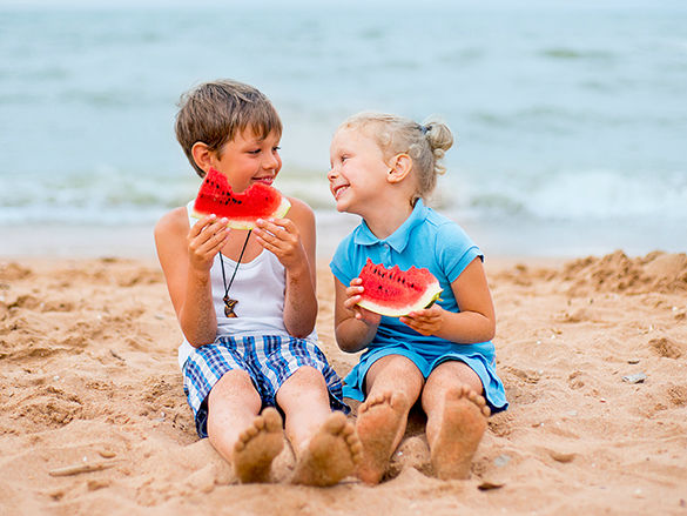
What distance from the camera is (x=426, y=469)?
9.53 feet

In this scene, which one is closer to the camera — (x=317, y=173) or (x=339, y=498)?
(x=339, y=498)

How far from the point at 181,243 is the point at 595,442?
228 centimetres

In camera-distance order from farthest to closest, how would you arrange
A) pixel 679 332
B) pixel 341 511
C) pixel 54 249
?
pixel 54 249
pixel 679 332
pixel 341 511

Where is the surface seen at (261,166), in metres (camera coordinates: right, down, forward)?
(-0.44, -0.49, 3.66)

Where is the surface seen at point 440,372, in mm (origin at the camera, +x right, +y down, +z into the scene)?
(474, 554, 3369)

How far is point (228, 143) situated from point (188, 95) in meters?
0.39

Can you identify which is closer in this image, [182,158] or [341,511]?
[341,511]

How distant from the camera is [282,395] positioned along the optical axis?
10.8 ft

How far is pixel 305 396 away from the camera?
321cm

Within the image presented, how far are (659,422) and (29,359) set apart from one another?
3604 mm

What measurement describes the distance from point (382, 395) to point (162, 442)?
1.11 meters

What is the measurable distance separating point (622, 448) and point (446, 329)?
0.92 meters

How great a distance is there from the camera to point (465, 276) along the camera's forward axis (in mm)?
3370

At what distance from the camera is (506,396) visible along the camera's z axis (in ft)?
12.6

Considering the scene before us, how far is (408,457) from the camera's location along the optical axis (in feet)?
9.75

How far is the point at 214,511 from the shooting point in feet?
8.19

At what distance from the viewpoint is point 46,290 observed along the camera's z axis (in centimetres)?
586

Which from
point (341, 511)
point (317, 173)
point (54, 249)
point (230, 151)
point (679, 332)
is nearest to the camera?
point (341, 511)

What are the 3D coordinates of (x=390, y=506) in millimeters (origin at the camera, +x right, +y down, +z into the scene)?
(173, 914, 2555)

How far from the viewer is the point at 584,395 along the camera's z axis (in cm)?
372

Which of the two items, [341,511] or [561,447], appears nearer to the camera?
[341,511]

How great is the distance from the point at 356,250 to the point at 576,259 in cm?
385
